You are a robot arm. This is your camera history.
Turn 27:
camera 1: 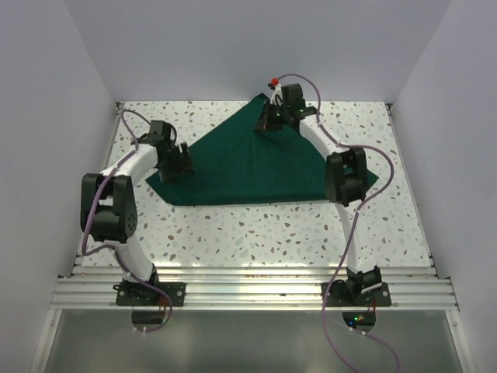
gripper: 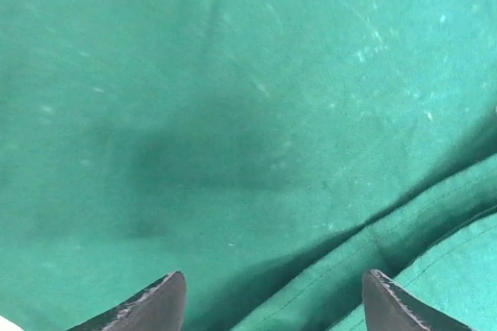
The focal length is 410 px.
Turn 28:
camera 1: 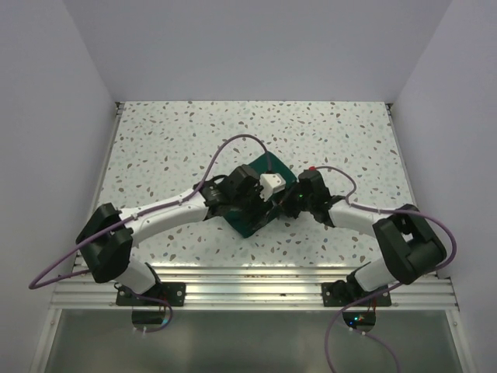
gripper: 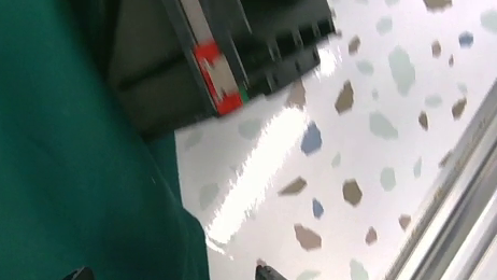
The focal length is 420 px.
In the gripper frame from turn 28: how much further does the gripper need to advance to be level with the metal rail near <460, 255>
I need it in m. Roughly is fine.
The metal rail near <460, 255>: 0.08 metres.
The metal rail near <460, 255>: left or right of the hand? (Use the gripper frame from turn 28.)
Looks like right.
